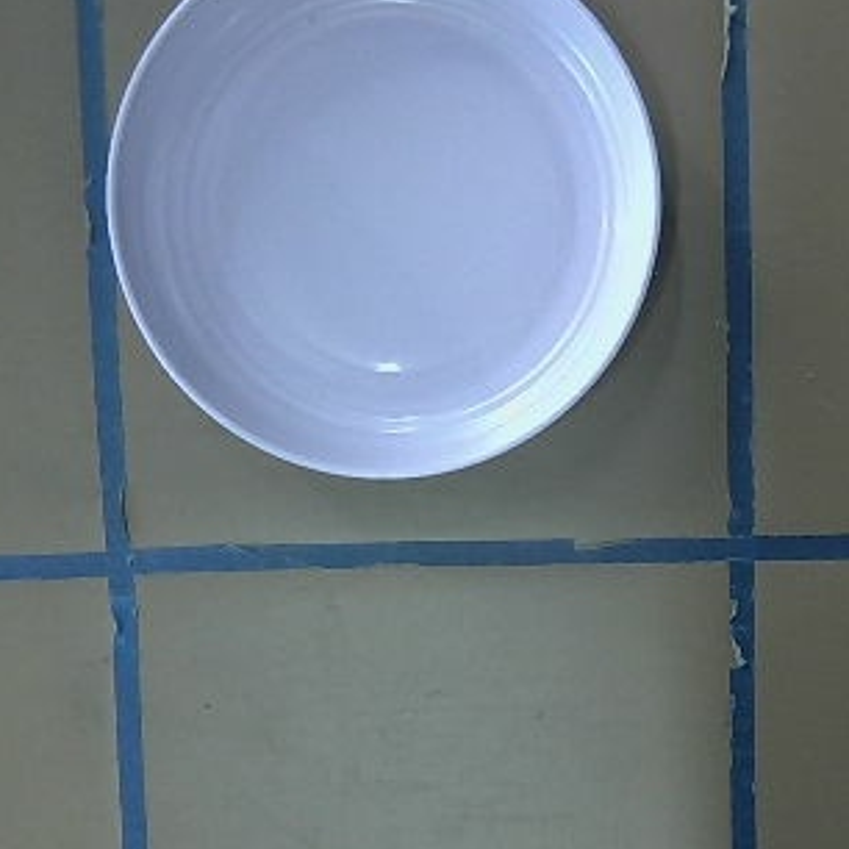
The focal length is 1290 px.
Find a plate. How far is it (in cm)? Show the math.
Location: (384, 162)
Opposite edges: (109, 196), (658, 196)
Apparent size = 658 − 109 = 549 px
Physical size ≈ 20.1 cm
Depth = focal length × physical size ÷ apparent size = 1290 × 20.1 ÷ 549 = 47.2 cm
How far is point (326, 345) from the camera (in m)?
0.493
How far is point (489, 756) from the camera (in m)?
0.510
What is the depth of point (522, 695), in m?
0.508
